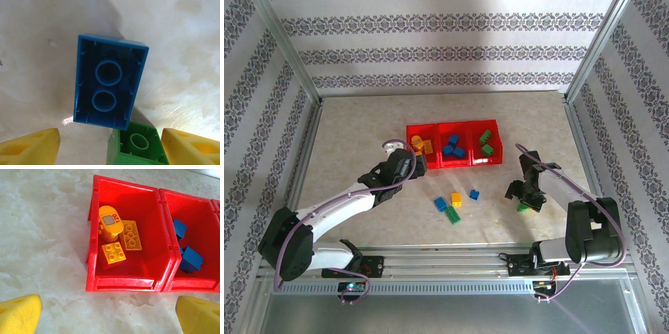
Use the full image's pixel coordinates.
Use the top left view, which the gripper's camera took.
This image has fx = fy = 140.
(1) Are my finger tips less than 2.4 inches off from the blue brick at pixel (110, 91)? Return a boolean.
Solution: True
